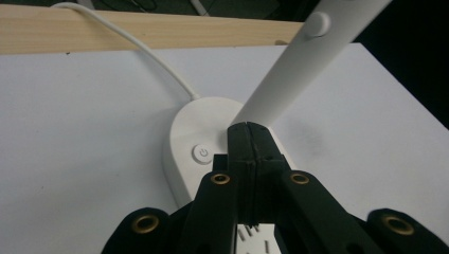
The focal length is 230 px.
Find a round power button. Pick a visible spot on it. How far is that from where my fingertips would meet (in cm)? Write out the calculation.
Where the fingertips would meet: at (244, 142), depth ≈ 11.4 cm
Round power button: at (201, 153), depth ≈ 16.5 cm
Ahead = object depth − fingertip depth = 16.5 − 11.4 = 5.1 cm
Right of the fingertips ≈ -2.6 cm
Down from the fingertips ≈ 1.2 cm
Distance = √(ahead² + right² + down²) = √(5.1² + (-2.6)² + 1.2²) = 5.8 cm
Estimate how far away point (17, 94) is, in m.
0.170
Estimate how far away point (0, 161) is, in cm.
14.4
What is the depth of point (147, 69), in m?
0.233
